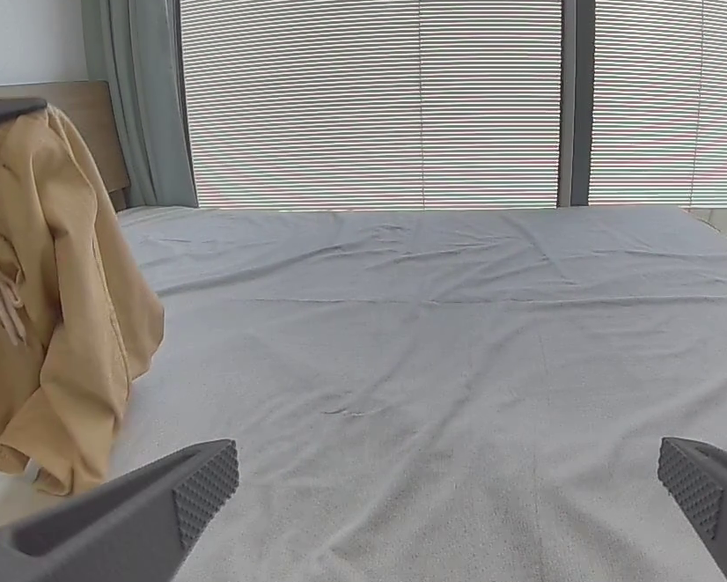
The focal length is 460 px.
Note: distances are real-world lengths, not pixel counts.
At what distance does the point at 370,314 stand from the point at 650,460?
51.1 cm

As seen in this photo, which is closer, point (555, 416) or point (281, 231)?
point (555, 416)

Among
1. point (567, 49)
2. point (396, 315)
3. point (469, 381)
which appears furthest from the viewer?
point (567, 49)

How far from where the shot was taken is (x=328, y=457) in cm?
51.6

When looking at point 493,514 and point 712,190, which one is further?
point 712,190

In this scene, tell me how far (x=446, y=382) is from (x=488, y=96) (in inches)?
45.57

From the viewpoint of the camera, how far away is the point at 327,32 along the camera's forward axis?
1.415m

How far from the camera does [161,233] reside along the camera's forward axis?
134.6cm

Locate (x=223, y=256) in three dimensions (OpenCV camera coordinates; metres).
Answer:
(-0.349, -0.079, 1.136)

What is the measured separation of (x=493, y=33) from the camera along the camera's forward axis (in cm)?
132.7

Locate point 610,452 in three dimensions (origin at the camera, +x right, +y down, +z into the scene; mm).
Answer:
(261, 185, 446)

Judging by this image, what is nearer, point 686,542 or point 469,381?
point 686,542

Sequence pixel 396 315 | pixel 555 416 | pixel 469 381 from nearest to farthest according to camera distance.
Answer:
1. pixel 555 416
2. pixel 469 381
3. pixel 396 315

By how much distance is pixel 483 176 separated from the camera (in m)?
1.525

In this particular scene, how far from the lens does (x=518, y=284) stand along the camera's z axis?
34.07 inches

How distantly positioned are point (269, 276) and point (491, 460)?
0.665 meters

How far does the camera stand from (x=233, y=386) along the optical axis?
0.654 metres

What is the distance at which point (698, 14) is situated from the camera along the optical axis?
1.062 meters

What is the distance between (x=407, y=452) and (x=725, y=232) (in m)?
1.534

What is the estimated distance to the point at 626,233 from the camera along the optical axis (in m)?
1.084

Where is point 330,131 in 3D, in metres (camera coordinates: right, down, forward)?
(-0.126, -0.551, 1.546)

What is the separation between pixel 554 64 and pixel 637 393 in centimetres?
124.7

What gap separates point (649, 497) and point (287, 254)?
0.925 metres
